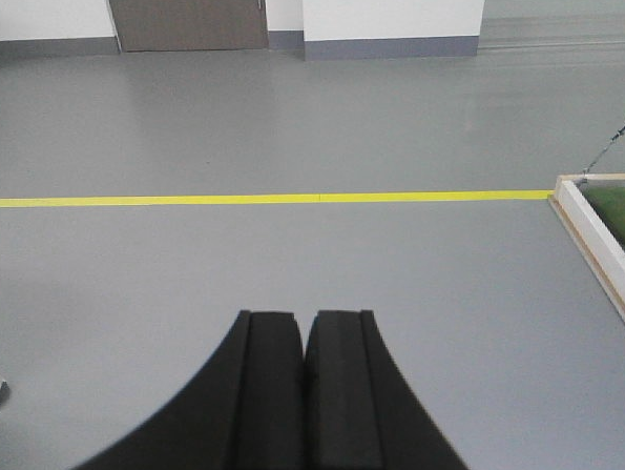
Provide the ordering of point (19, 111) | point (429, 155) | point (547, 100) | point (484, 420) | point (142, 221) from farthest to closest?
point (19, 111)
point (547, 100)
point (429, 155)
point (142, 221)
point (484, 420)

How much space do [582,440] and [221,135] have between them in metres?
1.681

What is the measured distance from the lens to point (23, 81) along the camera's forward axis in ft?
9.363

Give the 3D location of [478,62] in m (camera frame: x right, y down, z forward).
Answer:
(0.871, -0.906, 2.715)

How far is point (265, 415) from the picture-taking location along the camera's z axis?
4.13 inches

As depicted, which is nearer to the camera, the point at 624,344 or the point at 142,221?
the point at 624,344

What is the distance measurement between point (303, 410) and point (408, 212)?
1592 millimetres

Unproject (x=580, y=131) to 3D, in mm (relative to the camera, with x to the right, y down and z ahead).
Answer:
(1048, -405, 2043)

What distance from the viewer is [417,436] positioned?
0.321 ft

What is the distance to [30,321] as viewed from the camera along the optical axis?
1.359 metres

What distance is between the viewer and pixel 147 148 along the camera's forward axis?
2119 millimetres

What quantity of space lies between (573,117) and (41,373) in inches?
82.71

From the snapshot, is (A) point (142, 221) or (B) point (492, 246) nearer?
(B) point (492, 246)

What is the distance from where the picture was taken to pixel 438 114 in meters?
2.242

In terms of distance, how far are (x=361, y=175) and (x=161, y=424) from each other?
1.803 meters

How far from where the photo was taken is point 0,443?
1084mm

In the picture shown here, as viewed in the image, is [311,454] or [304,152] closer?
[311,454]

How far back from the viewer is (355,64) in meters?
2.794

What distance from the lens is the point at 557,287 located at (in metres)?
1.369

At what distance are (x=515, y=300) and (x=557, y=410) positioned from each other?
1.044ft

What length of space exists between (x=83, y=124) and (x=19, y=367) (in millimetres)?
1410

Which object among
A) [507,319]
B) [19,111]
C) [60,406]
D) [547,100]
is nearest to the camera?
[60,406]

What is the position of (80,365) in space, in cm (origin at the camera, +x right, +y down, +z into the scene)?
(-54.4, 30.5, 123.5)
